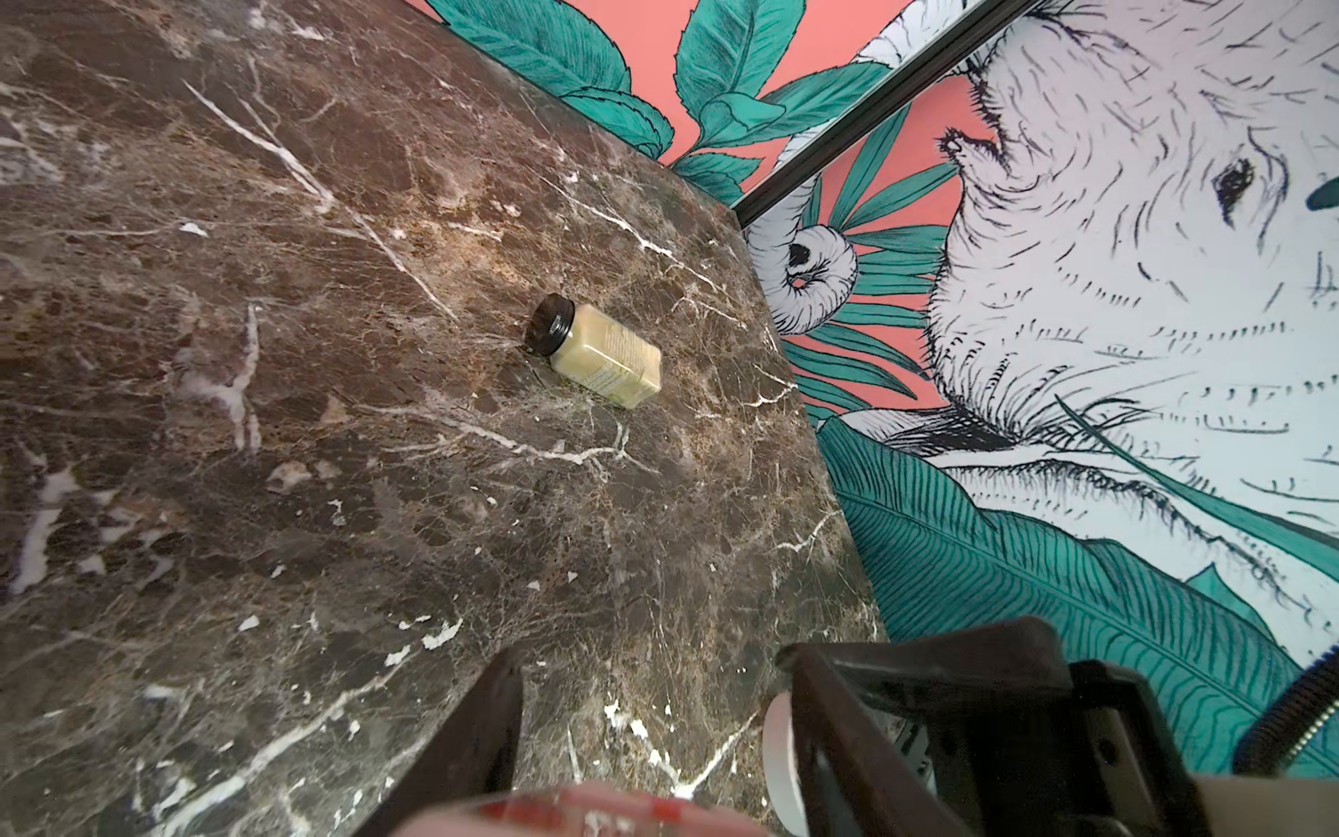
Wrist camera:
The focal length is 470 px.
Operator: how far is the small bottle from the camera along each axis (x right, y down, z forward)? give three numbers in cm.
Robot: -4.4, -3.7, 34.0
